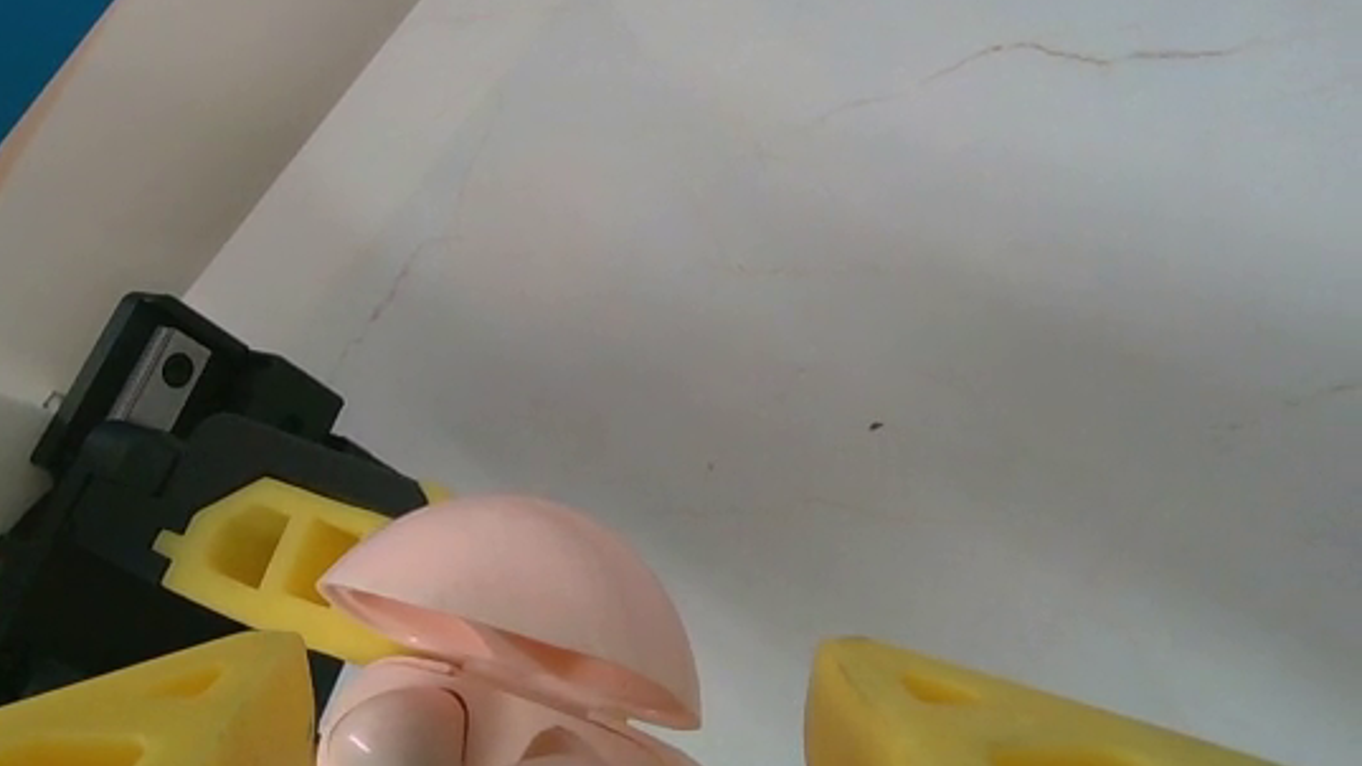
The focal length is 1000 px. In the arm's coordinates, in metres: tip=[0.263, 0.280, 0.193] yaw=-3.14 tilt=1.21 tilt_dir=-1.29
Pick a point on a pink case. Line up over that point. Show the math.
Pink case: at (536, 615)
Where the gripper would land: (577, 690)
Offset right in the image ~ -0.001 m
Offset up in the image ~ 0.006 m
Image right, in the arm's axes = (cos(yaw), sin(yaw)) = (cos(-3.14), sin(-3.14)) = (-1.000, -0.002)
Image up, in the arm's axes = (-sin(yaw), cos(yaw)) = (0.002, -1.000)
Move = offset right * image right + offset up * image up = -0.001 * (-1.000, -0.002) + 0.006 * (0.002, -1.000) = (0.001, -0.006) m
Target = tip + move = (0.263, 0.280) + (0.001, -0.006) = (0.264, 0.274) m
Length of the move = sqrt(0.001**2 + (-0.006)**2) = 0.006 m
Lined up before the move (within 0.02 m)? 0.006 < 0.02, so yes
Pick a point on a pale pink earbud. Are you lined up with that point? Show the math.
Pale pink earbud: at (402, 741)
Where the gripper would land: (577, 690)
Offset right in the image ~ -0.018 m
Offset up in the image ~ -0.004 m
Image right, in the arm's axes = (cos(yaw), sin(yaw)) = (cos(-3.14), sin(-3.14)) = (-1.000, -0.002)
Image up, in the arm's axes = (-sin(yaw), cos(yaw)) = (0.002, -1.000)
Move = offset right * image right + offset up * image up = -0.018 * (-1.000, -0.002) + (-0.004) * (0.002, -1.000) = (0.018, 0.004) m
Target = tip + move = (0.263, 0.280) + (0.018, 0.004) = (0.281, 0.284) m
Length of the move = sqrt(0.018**2 + 0.004**2) = 0.018 m
Lined up (within 0.02 m)? 0.018 < 0.02, so yes
